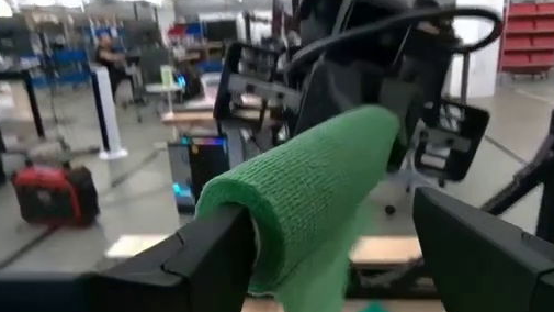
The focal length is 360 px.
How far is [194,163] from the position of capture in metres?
2.426

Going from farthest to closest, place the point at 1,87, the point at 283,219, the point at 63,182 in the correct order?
1. the point at 1,87
2. the point at 63,182
3. the point at 283,219

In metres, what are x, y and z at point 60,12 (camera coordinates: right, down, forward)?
(-2.496, -1.661, 4.210)

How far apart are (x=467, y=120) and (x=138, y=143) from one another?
4.242m

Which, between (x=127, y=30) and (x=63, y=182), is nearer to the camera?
(x=63, y=182)

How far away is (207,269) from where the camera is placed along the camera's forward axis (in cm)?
6.6

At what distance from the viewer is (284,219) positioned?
0.093m

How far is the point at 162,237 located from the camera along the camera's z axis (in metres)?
0.793

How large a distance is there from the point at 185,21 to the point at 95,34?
3.594ft

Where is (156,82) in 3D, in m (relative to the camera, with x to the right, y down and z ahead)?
(-1.337, -0.816, 4.030)

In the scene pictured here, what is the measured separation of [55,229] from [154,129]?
2.262m

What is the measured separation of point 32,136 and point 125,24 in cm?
169.7

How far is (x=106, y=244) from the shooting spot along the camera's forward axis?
7.315 ft

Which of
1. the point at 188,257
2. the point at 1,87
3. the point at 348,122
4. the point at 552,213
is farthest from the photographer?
the point at 1,87

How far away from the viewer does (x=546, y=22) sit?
172.89 inches

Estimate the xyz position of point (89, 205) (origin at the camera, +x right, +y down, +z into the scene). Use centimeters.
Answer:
(-123.7, 32.8, 245.1)

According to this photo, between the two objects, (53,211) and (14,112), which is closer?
(53,211)

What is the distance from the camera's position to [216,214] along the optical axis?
0.279 ft

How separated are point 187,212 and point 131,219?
0.367 metres

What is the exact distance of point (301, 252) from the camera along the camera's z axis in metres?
0.100

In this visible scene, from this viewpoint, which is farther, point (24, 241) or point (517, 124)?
point (517, 124)

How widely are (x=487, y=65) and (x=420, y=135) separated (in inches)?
210.11

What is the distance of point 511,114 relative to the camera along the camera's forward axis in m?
3.999
